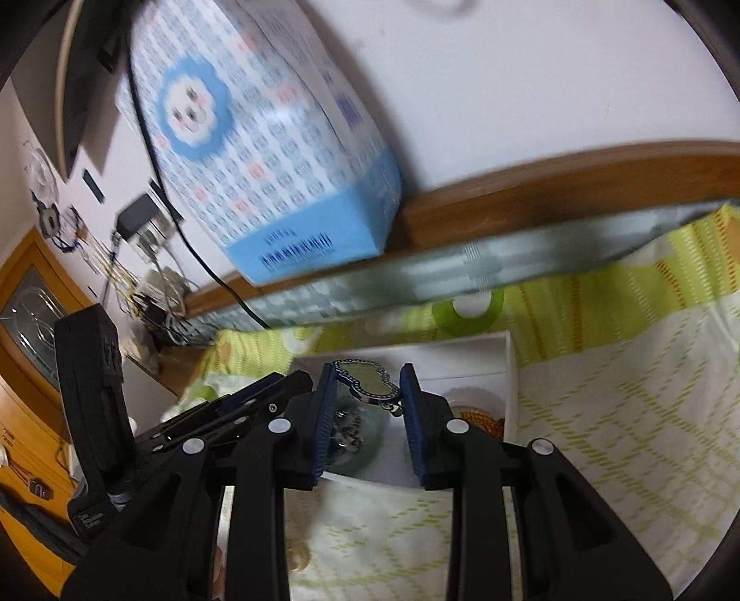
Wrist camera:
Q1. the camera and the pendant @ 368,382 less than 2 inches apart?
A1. No

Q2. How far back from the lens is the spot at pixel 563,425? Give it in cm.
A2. 13.0 centimetres

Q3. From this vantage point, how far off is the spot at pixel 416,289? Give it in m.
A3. 0.296 metres

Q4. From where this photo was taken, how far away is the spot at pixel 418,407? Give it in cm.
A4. 8.8 centimetres

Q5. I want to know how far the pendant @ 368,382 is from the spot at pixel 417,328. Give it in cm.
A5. 13.0 centimetres

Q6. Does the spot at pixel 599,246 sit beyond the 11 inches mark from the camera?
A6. No

